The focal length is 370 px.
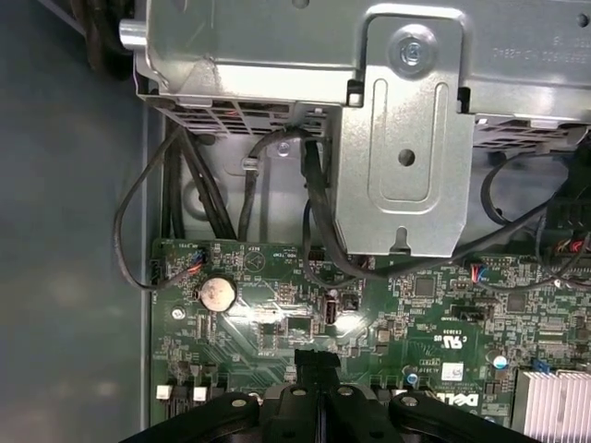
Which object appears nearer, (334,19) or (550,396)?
(334,19)

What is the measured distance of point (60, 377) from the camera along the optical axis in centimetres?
13.2

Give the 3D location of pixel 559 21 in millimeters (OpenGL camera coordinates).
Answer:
(95, 73, -130)

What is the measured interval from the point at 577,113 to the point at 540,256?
0.111 m

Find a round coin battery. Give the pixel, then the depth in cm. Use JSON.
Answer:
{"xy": [218, 293], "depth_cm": 21.2}

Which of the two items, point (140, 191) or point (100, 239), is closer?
point (100, 239)

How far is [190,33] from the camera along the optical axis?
9.7 cm

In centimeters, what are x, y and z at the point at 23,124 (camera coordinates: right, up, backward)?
(-8.1, 3.1, -10.8)

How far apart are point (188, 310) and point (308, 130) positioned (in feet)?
0.418

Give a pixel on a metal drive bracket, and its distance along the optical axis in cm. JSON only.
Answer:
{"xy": [405, 137], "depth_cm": 13.1}

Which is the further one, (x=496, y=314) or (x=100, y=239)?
(x=496, y=314)

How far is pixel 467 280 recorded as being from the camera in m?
0.222

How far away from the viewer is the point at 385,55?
12.8cm

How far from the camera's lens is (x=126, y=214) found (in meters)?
0.183

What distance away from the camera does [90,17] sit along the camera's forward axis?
0.386 ft

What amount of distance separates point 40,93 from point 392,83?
0.117 m

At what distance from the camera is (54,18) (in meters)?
0.120

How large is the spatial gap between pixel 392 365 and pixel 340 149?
0.509ft

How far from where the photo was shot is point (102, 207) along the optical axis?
159mm
